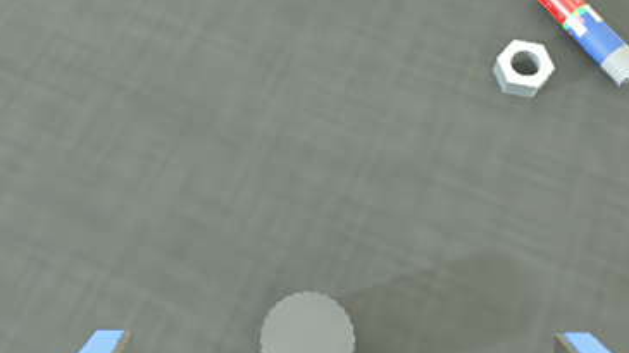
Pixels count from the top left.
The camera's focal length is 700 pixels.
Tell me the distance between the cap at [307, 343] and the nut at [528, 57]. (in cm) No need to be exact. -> They're about 12 centimeters apart.
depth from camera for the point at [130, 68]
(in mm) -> The point at [130, 68] sits about 248 millimeters away.
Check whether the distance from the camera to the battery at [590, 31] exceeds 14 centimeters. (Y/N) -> Y
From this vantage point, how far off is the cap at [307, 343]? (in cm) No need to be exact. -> I'd estimate 19 centimeters.
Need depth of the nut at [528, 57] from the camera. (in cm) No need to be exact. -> 24 centimeters from the camera.
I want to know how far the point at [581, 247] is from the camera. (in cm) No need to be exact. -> It's about 22 centimeters away.
